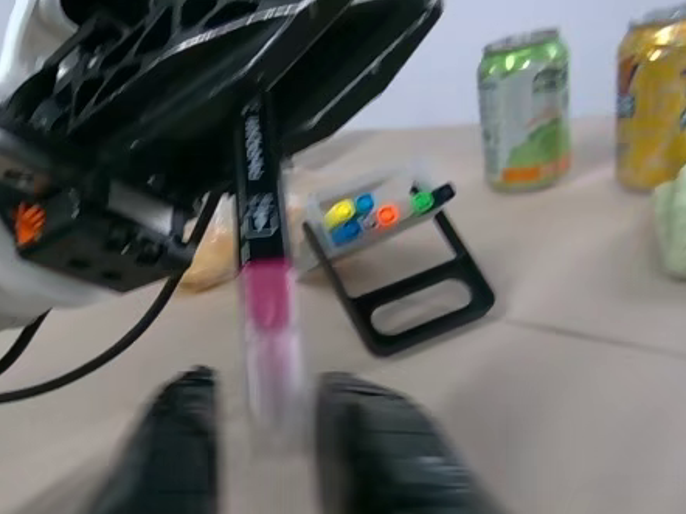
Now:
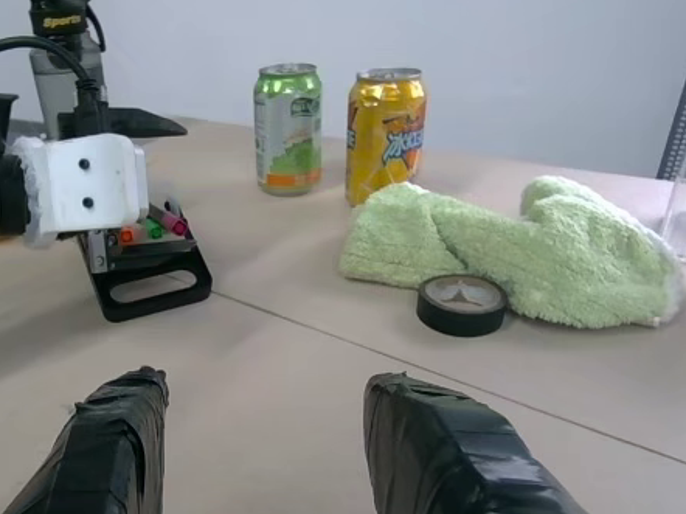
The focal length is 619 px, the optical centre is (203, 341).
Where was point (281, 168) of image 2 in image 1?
[523, 159]
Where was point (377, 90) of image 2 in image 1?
[664, 36]
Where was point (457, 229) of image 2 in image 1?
out of view
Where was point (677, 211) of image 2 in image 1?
out of view
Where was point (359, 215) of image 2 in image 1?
[674, 196]
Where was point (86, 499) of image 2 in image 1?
on the gripper
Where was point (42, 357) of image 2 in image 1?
hidden
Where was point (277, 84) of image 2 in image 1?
[509, 60]
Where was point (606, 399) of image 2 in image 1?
out of view
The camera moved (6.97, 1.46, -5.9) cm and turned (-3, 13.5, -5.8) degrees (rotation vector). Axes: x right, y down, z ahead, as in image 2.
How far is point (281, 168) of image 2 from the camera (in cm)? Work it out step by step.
Match in image 1: (523, 159)
Lens distortion: small
Corrected for the turn = (523, 159) rotated by (3, -13.5, 5.8) degrees = (375, 165)
Shift in x = 375 - 281 = 94 px
Pixels from centre = 375 - 203 = 172 px
Depth = (focal length * move right - pixels from centre * move ahead) / shift = (619 * 6.97 - 172 * (-5.9)) / 94 = (4314.43 - (-1014.8)) / 94 = 5329.23 / 94 = 56.7 cm
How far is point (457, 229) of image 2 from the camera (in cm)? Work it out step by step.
Match in image 1: out of view, so can't triangulate
Depth by eye ~ 39.2 cm
